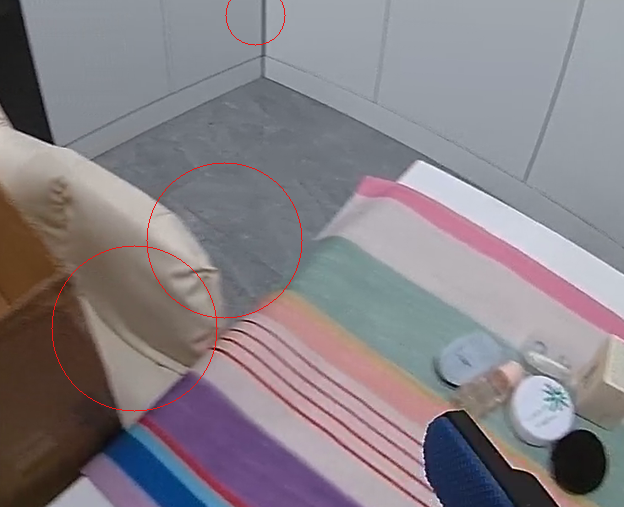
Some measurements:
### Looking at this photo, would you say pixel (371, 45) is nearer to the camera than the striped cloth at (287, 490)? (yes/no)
no

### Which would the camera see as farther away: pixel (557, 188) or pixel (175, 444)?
pixel (557, 188)

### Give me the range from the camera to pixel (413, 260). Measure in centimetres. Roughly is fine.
48 centimeters

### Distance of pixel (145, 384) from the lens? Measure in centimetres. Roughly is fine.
41 centimeters

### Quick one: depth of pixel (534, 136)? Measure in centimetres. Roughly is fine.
114 centimeters

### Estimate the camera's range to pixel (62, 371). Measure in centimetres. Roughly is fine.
25 centimeters

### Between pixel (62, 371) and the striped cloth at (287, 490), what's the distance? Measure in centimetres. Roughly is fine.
17 centimeters

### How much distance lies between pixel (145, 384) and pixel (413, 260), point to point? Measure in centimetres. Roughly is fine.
26 centimeters

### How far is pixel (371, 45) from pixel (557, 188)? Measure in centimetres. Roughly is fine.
60 centimeters

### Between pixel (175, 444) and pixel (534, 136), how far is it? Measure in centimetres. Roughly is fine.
110 centimeters

